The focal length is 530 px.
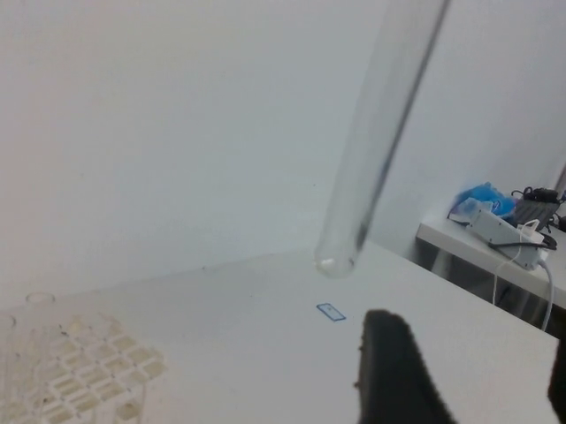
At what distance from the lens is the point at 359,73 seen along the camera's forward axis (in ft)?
2.039

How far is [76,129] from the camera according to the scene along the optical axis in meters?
0.413

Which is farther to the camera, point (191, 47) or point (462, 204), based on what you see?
point (462, 204)

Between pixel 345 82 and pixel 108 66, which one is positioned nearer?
pixel 108 66

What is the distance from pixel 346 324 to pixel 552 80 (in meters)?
0.748

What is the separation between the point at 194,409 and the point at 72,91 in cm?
25.0

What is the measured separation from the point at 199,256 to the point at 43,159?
19.9 centimetres

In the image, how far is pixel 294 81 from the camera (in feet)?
1.819

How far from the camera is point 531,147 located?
108.6 centimetres

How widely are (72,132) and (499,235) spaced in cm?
73.4

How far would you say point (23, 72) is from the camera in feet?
1.219

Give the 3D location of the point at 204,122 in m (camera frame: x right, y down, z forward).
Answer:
(-0.067, -0.089, 0.494)

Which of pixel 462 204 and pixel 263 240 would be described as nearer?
pixel 263 240

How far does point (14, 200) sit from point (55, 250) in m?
0.057

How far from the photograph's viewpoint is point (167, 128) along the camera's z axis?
469 millimetres

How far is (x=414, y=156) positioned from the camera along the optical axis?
2.566 ft

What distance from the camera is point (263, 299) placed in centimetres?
56.7

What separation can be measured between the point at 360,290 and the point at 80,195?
0.346 meters

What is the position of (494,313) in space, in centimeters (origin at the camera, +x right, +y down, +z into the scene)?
(26.6, 11.5, 66.1)

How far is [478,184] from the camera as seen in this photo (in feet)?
3.215

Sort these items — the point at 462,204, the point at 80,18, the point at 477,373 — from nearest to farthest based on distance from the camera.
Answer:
the point at 80,18
the point at 477,373
the point at 462,204

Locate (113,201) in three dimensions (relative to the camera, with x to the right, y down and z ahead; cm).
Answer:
(-14.0, -1.5, 46.2)

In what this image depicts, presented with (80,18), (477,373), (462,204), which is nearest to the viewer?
(80,18)
